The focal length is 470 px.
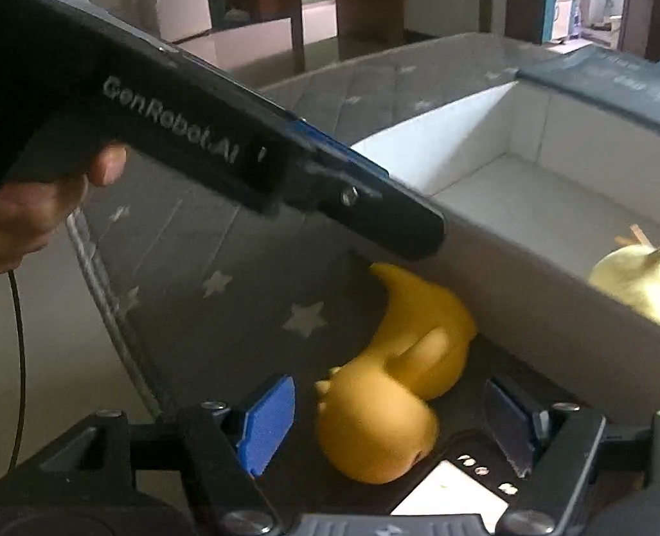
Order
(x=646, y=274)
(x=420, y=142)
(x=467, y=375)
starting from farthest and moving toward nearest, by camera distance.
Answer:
1. (x=420, y=142)
2. (x=467, y=375)
3. (x=646, y=274)

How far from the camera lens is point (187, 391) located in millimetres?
231

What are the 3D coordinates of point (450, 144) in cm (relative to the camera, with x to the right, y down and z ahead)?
(8.4, -8.7, 32.2)

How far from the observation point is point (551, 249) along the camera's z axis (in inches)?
11.13

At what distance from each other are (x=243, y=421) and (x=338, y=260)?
7.99 inches

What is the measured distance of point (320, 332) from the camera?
25.2 cm

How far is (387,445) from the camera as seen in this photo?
142 millimetres

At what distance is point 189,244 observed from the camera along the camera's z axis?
318mm

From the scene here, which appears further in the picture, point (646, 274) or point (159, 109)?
point (646, 274)

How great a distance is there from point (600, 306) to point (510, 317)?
5.0 cm

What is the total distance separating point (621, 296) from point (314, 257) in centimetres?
17.8

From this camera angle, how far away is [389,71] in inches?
21.97

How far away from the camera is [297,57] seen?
2.511 meters

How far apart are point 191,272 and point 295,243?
0.069m

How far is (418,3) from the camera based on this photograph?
2.531m

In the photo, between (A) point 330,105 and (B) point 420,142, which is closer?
(B) point 420,142

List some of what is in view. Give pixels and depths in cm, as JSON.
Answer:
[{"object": "white label", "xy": [446, 491], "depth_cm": 17.2}, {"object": "orange-yellow duck toy", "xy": [395, 389], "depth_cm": 15.3}]

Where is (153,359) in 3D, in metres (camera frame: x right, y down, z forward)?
(-0.097, 0.049, 0.246)
